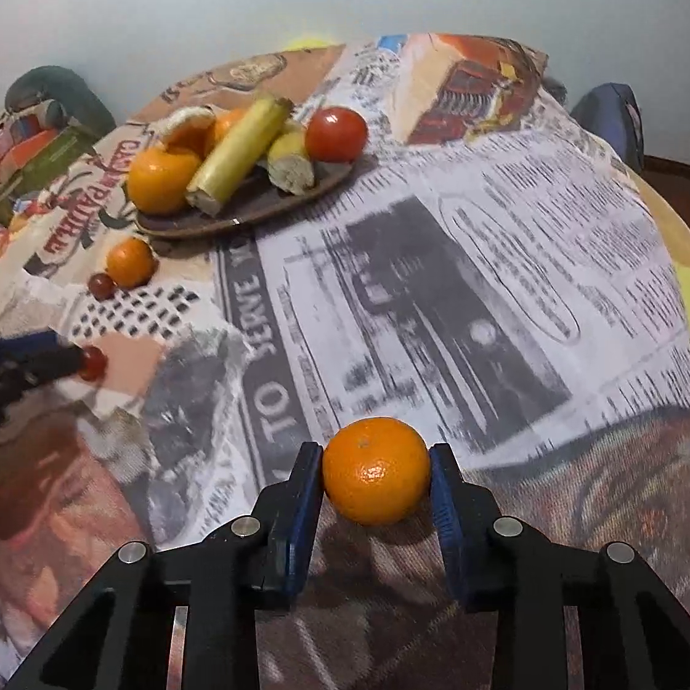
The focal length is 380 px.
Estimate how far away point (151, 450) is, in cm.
15.5
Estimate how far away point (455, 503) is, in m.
0.087
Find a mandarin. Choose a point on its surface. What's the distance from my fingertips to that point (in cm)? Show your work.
Where the fingertips would meet: at (375, 468), depth ≈ 12.9 cm
Mandarin: at (376, 471), depth ≈ 10.2 cm
Forward = object depth - fingertip depth = 10.2 - 12.9 = -2.7 cm
Right of the fingertips ≈ 0.0 cm
Down from the fingertips ≈ -0.7 cm
Distance = √(forward² + right² + down²) = √((-2.7)² + 0.0² + (-0.7)²) = 2.8 cm
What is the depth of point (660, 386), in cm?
14.6
